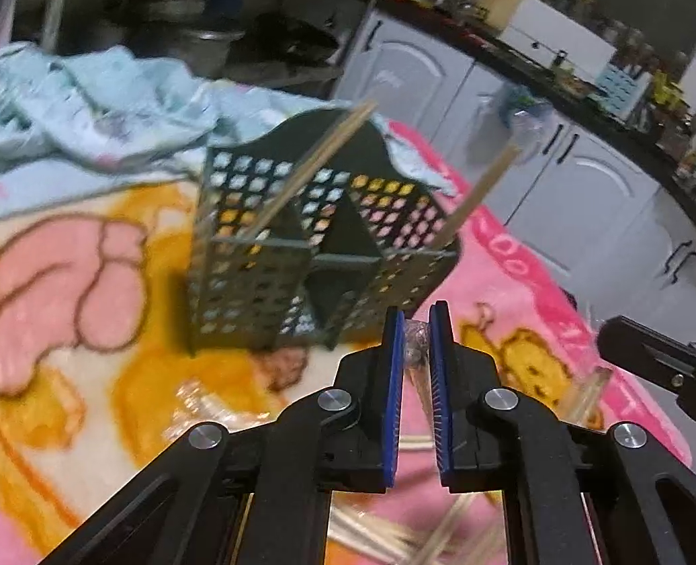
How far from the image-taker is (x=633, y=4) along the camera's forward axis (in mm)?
1270

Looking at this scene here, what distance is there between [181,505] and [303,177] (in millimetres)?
226

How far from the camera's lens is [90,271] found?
27.8 cm

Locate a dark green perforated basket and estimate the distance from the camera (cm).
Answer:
(275, 265), 23.8 cm

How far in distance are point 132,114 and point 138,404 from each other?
28.4 centimetres

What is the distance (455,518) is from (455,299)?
0.778ft

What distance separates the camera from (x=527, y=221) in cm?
144.8

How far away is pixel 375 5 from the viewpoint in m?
1.249

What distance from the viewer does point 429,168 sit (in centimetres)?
65.4

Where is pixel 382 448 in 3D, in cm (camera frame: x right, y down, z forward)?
(0.6, 3.2, 7.5)

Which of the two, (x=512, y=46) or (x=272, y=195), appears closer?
(x=272, y=195)

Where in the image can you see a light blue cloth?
(41, 112)

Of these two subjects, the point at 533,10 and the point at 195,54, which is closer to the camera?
the point at 195,54

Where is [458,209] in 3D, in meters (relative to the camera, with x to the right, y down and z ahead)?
(0.075, -0.049, 0.271)

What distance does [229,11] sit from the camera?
0.922 metres

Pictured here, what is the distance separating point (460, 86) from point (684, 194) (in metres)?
0.862

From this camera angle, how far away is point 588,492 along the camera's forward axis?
6.4 cm

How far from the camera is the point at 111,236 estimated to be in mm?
308

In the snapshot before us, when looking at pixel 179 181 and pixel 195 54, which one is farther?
pixel 195 54
